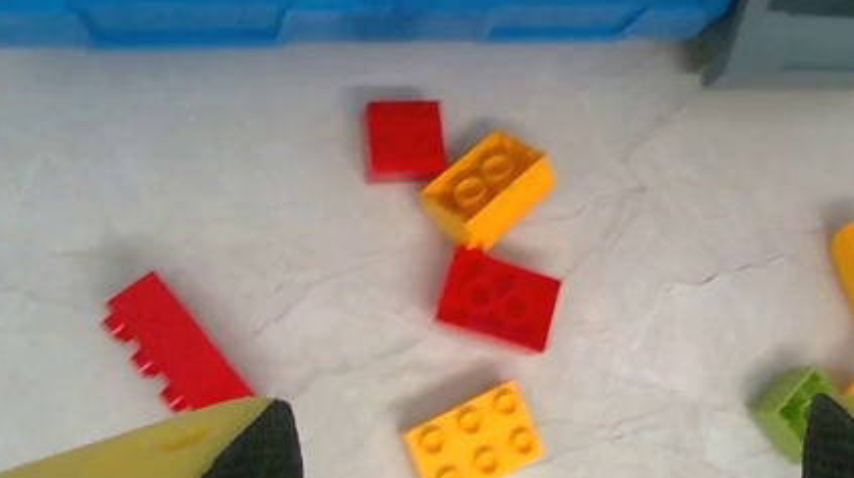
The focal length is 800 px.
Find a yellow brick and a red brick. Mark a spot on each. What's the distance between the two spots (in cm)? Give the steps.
Yellow brick: at (477, 444), depth ≈ 30.5 cm
Red brick: at (499, 299), depth ≈ 32.3 cm
Offset across the image ≈ 5.3 cm
Depth offset = 32.3 - 30.5 = 1.8 cm
Straight-line distance = sqrt(offset across the image^2 + depth offset^2) = sqrt(5.3^2 + 1.8^2) = 5.6 cm
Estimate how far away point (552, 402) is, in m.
0.34
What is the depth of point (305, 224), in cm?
32.7
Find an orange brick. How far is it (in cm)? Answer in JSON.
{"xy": [489, 186], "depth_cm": 33.7}
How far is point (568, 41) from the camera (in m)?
0.37
